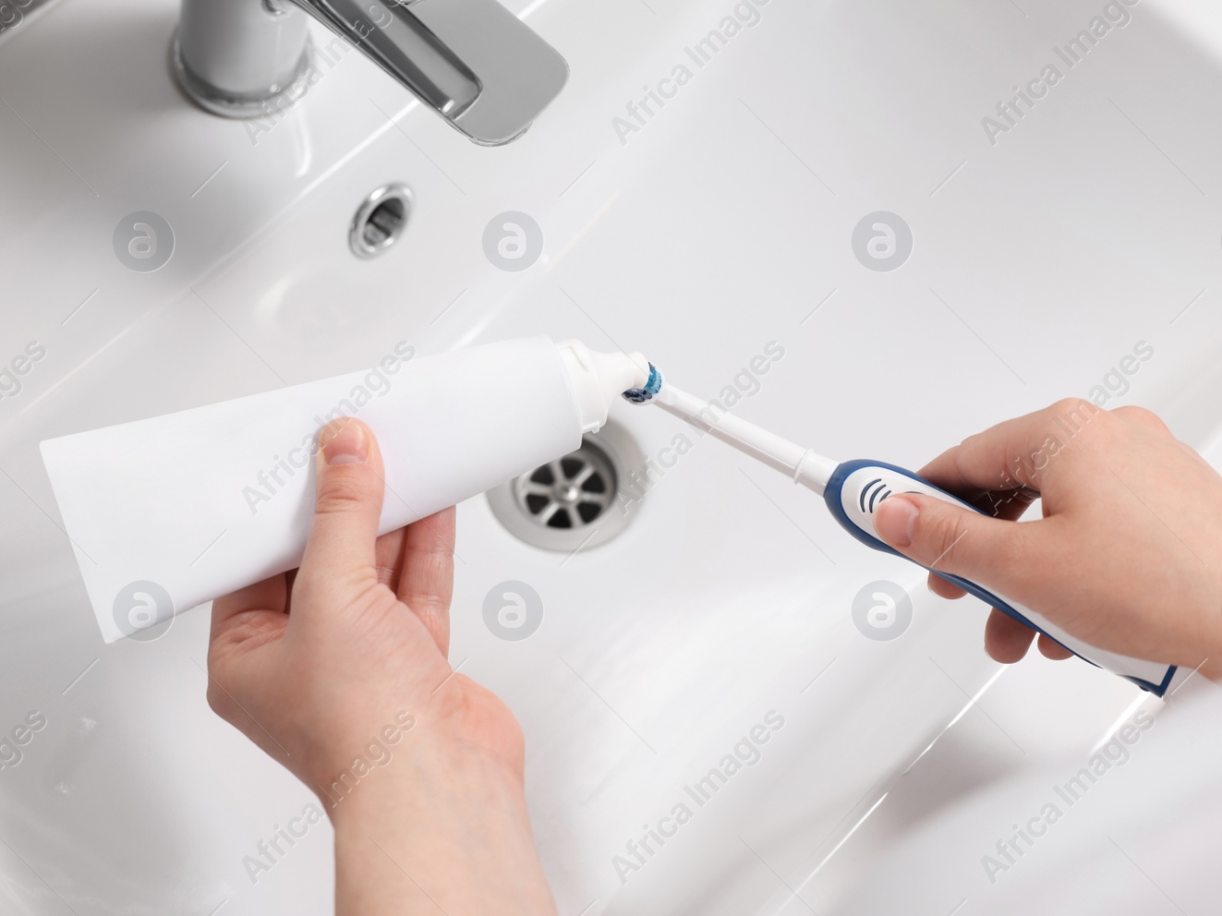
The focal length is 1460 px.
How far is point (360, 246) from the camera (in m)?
0.511
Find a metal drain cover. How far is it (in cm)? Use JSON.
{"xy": [570, 496], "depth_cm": 57.0}
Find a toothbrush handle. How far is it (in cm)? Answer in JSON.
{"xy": [897, 480], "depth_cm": 46.7}
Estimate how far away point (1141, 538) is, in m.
0.441
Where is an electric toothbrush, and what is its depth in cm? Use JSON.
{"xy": [865, 499], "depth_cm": 46.3}
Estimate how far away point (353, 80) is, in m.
0.497
